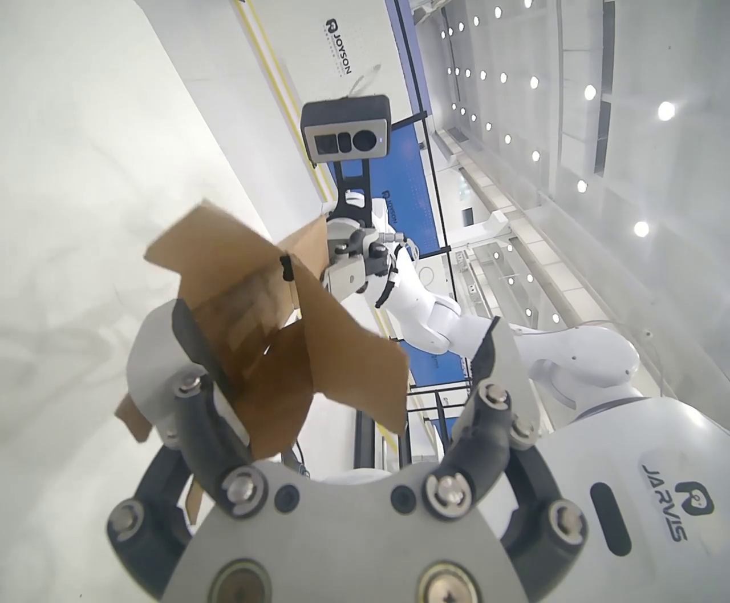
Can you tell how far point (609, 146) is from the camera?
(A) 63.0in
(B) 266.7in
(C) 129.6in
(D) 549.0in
C
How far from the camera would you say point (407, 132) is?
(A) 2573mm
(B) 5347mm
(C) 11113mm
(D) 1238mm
A
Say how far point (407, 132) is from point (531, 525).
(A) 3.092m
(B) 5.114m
A
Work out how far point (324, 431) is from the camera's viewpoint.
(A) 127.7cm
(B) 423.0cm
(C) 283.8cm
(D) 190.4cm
D
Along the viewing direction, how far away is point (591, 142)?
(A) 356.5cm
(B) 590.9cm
A
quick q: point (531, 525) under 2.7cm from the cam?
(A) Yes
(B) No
B
